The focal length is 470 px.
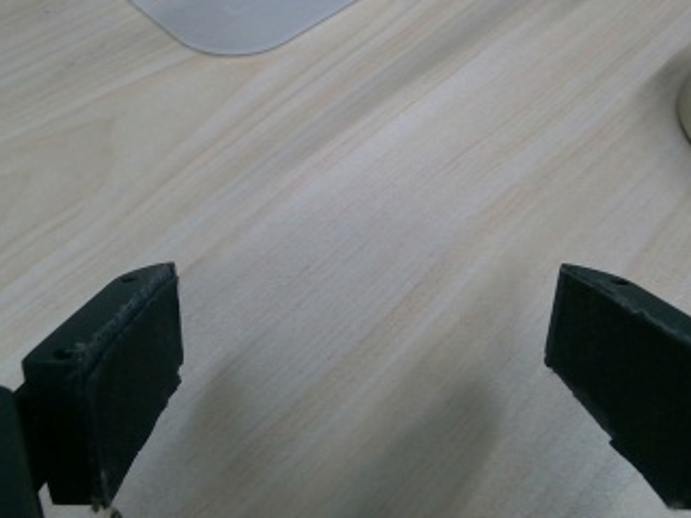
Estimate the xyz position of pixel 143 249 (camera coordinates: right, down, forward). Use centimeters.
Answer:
(-5.8, -0.3, 13.1)

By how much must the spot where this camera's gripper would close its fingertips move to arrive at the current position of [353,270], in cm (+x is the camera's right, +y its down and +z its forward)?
(-0.2, -0.4, 1.8)

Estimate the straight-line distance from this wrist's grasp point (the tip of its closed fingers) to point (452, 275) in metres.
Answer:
0.031

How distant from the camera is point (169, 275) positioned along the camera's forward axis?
8.7 cm

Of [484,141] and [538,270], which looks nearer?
[538,270]

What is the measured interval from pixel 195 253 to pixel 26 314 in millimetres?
47

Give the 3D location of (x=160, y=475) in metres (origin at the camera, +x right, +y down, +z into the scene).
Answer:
(-0.042, 0.050, 0.105)

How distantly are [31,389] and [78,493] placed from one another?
0.64 inches

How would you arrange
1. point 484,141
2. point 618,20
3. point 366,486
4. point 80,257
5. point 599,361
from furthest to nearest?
point 618,20 → point 484,141 → point 80,257 → point 366,486 → point 599,361

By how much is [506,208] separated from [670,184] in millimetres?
55

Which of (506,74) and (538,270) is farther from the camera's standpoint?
(506,74)

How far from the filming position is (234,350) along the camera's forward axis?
11.9cm

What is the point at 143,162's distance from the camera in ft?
0.474

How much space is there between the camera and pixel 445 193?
14.5 centimetres

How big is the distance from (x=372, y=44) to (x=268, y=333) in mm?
116

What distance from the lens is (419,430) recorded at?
0.113 metres

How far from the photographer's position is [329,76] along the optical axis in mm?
166

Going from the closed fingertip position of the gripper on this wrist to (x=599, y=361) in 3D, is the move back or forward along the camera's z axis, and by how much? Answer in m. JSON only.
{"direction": "back", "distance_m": 0.030}

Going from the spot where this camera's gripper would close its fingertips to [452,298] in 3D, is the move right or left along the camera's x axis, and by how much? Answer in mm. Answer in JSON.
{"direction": "right", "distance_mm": 25}

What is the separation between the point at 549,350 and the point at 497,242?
0.047 metres

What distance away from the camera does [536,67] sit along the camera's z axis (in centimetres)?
17.3

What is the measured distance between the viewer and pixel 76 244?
0.428 ft

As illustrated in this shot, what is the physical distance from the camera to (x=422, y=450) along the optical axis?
111 millimetres

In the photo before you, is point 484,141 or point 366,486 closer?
point 366,486

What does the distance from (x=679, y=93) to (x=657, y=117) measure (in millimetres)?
14

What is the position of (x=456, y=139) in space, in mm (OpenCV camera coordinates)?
(36, -39, 155)

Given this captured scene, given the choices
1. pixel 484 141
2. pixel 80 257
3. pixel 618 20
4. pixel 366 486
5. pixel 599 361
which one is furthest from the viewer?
pixel 618 20
